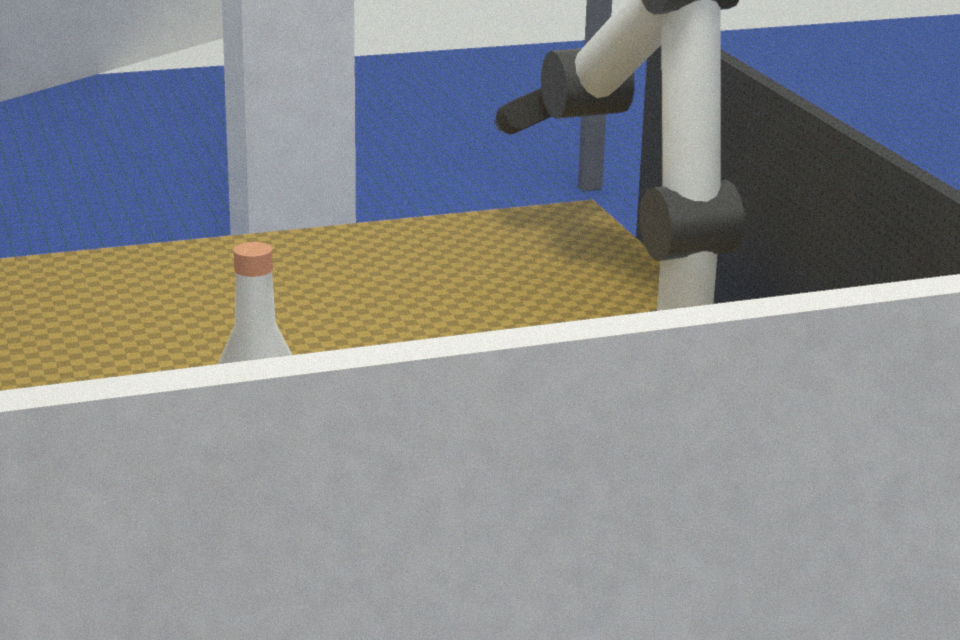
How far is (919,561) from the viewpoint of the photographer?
3.084 feet

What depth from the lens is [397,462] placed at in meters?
0.809

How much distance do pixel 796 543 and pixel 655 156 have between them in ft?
4.785

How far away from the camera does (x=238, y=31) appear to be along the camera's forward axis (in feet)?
12.123

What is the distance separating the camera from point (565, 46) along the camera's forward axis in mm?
6234

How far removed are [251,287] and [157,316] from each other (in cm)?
64.2

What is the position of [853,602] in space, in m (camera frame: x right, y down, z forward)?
(0.198, 0.150, 0.936)

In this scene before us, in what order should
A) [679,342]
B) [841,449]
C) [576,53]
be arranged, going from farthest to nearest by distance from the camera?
[576,53] > [841,449] > [679,342]

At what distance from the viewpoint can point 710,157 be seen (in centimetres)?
181.6

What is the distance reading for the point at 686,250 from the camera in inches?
72.01

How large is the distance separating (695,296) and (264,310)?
62.5cm

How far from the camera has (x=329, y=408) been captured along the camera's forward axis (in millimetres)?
786

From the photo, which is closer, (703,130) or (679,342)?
(679,342)

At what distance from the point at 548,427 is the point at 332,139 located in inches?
119.61

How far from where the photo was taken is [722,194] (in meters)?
1.835

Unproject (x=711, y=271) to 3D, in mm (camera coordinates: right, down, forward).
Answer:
(244, -51, 1860)

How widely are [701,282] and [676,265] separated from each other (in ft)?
0.107

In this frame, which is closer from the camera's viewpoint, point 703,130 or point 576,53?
point 703,130

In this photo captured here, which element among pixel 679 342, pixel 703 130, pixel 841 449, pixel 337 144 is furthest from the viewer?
pixel 337 144

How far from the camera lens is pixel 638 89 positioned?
5773 mm

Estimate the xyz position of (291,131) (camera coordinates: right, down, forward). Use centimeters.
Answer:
(-40.3, -40.3, 377.6)

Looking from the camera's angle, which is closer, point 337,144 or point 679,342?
point 679,342

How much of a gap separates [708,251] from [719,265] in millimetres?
339
